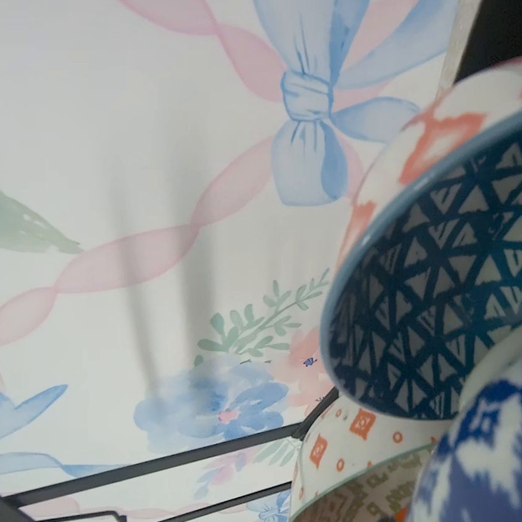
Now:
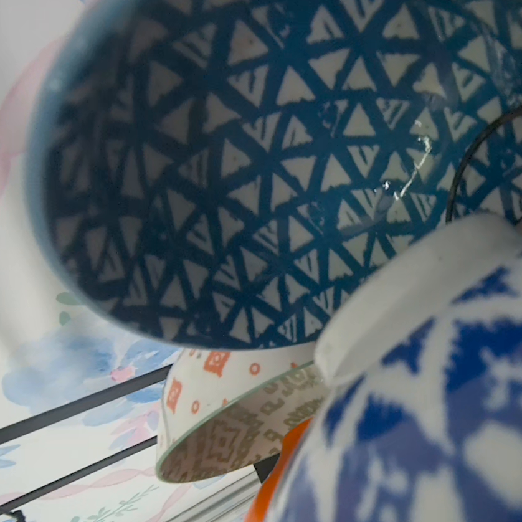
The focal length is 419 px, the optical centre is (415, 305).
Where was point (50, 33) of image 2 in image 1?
[259, 134]
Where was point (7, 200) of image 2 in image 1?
[187, 259]
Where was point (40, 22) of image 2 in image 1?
[254, 126]
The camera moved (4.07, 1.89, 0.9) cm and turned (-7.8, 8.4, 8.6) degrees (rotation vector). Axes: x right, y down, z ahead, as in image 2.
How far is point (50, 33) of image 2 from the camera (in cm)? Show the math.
In image 1: (259, 134)
Lens distortion: small, but non-square pixels can throw off triangulation
Depth ≈ 21.3 cm
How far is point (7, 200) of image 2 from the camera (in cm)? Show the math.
In image 1: (187, 259)
Lens distortion: small, but non-square pixels can throw off triangulation
Depth ≈ 25.1 cm
